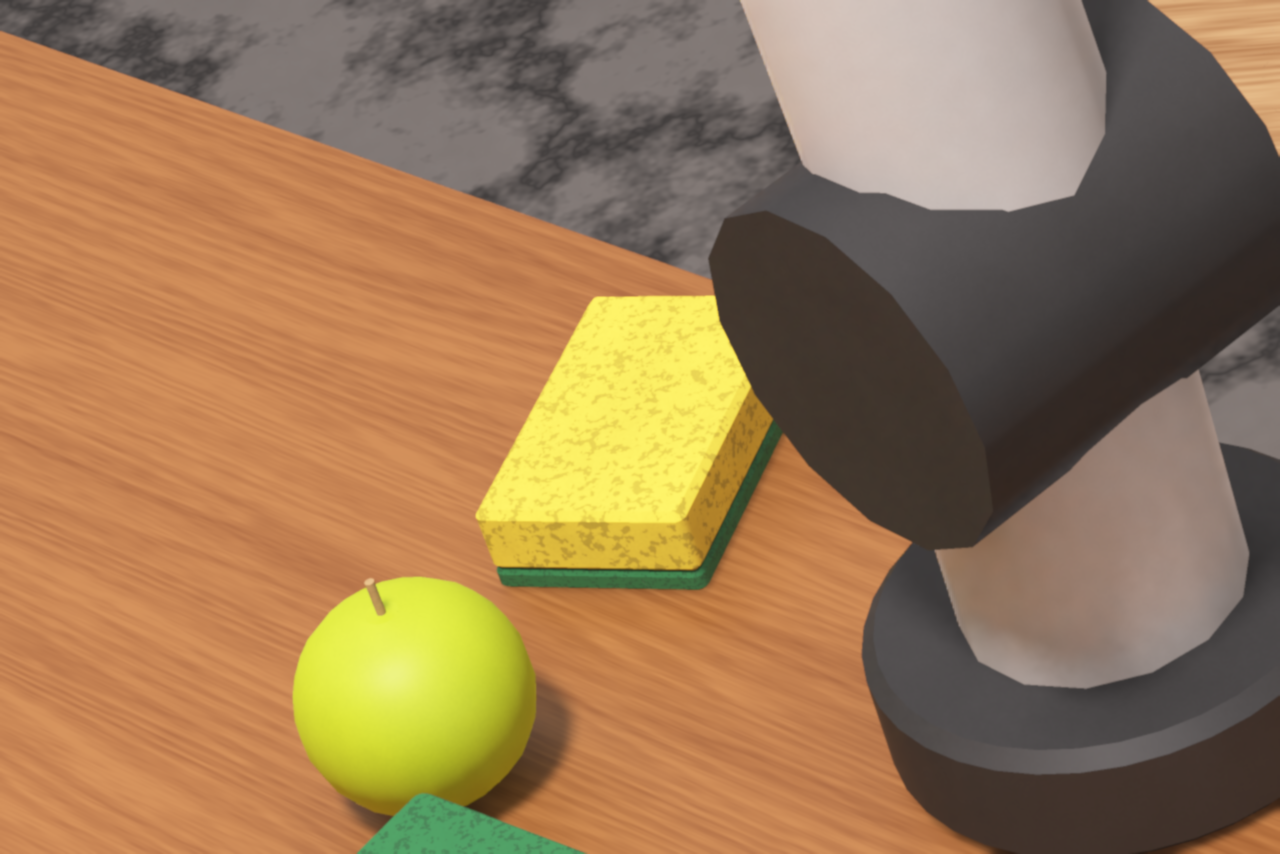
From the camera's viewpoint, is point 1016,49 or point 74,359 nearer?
point 1016,49

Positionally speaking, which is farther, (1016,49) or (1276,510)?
(1276,510)

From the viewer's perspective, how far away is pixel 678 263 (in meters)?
3.19

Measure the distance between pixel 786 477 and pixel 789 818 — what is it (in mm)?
136

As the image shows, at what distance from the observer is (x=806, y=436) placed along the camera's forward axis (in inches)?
51.93

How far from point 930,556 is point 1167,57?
16.6 cm

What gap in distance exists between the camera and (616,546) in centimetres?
146.3

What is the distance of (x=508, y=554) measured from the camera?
1478mm

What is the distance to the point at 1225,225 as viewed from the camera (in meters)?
1.28

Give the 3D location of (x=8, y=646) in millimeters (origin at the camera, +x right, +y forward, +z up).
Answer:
(-170, 1529, -59)

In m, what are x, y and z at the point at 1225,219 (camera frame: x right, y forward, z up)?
(0.132, 1.280, 0.047)

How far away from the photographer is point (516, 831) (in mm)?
1352

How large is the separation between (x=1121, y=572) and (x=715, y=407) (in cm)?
19.3

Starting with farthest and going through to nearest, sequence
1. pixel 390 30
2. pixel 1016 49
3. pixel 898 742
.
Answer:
1. pixel 390 30
2. pixel 898 742
3. pixel 1016 49

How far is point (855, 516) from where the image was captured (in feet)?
4.82

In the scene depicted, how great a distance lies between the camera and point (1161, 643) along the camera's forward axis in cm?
133.1

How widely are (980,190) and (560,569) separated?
0.26 m
